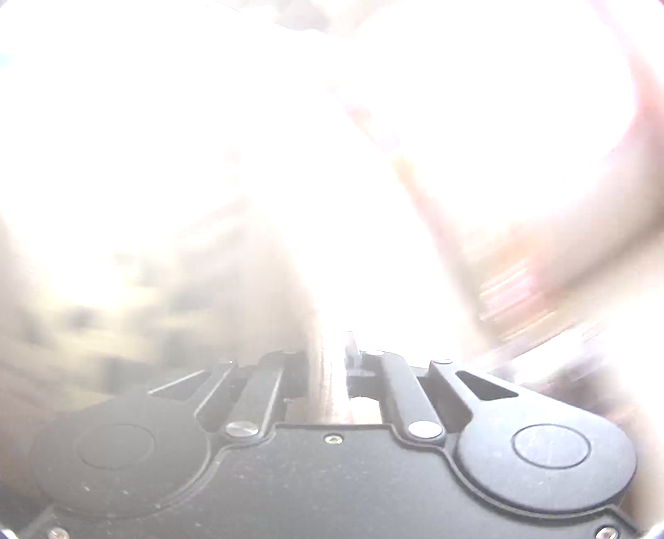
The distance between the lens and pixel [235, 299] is 21 cm.
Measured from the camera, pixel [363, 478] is 5 cm away.
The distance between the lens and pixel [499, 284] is 91 cm.
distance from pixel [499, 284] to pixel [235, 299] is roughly 93 cm
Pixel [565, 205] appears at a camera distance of 158 cm.
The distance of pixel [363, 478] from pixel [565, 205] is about 221 cm.
